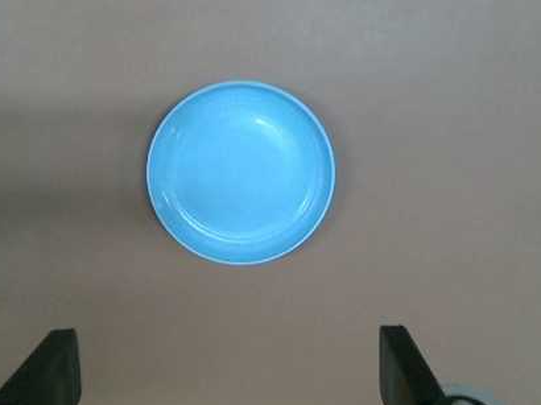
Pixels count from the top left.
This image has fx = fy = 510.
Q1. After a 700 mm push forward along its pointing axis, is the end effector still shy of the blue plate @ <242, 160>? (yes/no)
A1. No

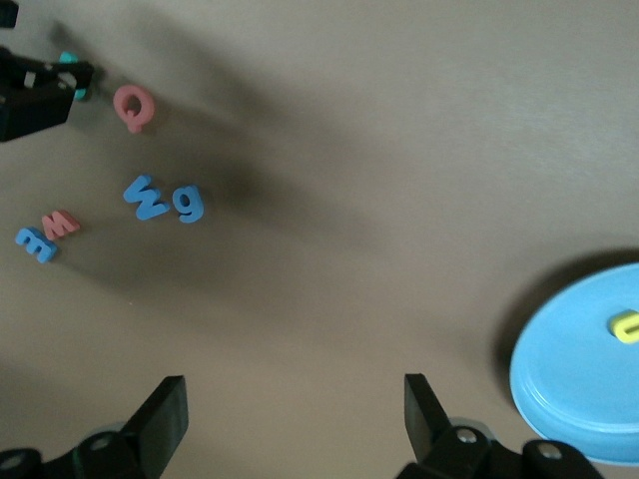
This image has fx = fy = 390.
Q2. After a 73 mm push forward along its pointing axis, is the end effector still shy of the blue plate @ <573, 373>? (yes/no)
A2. Yes

